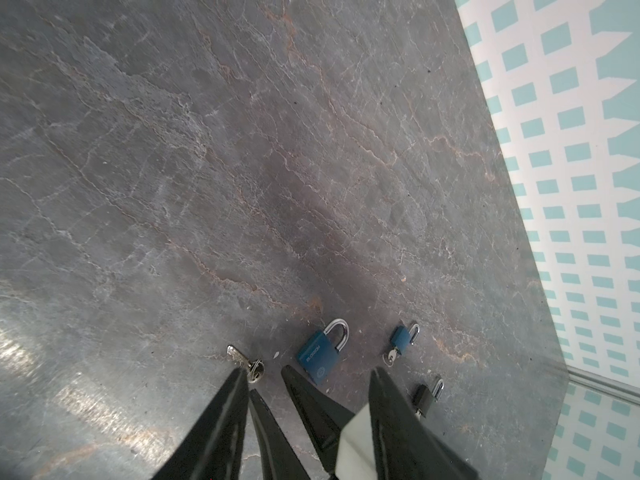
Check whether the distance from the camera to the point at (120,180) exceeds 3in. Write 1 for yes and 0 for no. 1
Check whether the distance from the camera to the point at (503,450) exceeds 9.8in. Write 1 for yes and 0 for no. 1
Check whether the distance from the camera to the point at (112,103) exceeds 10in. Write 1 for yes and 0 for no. 0
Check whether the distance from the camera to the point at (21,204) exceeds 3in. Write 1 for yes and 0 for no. 1
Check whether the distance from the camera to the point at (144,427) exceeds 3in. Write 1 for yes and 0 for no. 1
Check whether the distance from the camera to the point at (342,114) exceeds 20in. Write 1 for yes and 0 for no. 0
